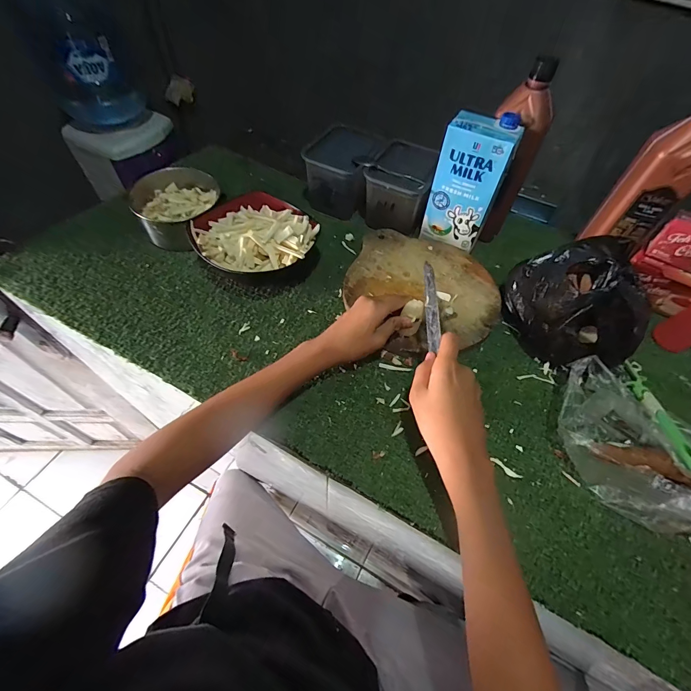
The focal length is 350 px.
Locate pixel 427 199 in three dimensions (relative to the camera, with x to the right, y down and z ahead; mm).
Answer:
(138, -245, 590)

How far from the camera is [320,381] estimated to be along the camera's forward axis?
1.524 ft

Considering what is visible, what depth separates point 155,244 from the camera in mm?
593

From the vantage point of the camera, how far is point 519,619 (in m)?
0.283

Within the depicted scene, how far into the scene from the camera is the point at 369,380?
1.551 ft

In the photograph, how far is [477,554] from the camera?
0.310m

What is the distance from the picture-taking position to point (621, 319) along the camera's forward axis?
1.382ft

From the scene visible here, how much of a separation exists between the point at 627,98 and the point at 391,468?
64.60 inches

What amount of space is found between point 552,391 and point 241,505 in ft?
1.862

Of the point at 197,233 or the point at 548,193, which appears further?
the point at 548,193

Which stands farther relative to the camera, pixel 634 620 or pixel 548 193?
pixel 548 193

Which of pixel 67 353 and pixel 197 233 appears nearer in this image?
pixel 197 233

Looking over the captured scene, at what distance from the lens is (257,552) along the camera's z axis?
1.849ft

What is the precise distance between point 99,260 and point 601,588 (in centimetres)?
78.7

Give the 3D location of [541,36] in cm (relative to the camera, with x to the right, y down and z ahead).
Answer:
(68.4, -107.9, 122.3)

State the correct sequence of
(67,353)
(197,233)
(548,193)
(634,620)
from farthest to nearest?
(548,193), (67,353), (197,233), (634,620)

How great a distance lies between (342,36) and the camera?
1.412 metres

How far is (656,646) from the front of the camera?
32.7 cm

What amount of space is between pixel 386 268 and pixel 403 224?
0.108 m

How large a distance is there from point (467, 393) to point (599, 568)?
22.6cm

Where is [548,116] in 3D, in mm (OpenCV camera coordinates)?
(284, -319, 489)

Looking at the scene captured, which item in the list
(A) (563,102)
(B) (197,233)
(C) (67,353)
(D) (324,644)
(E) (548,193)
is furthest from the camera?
(E) (548,193)

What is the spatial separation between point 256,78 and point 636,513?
1926 mm
